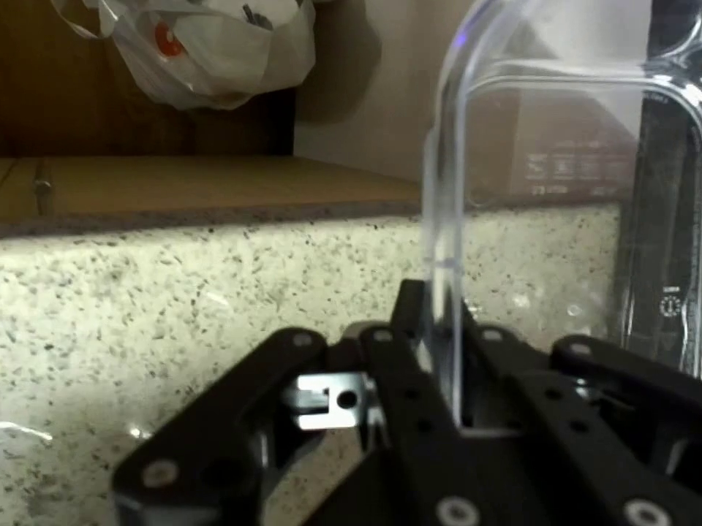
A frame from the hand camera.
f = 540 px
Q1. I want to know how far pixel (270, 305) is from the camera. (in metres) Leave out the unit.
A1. 0.254

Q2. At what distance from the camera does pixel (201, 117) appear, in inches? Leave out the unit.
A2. 40.1

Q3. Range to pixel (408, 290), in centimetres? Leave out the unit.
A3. 15.9

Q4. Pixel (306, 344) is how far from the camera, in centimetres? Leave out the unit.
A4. 12.2

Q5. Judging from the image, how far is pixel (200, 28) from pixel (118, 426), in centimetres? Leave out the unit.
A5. 54.0

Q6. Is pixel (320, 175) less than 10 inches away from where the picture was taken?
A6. No.

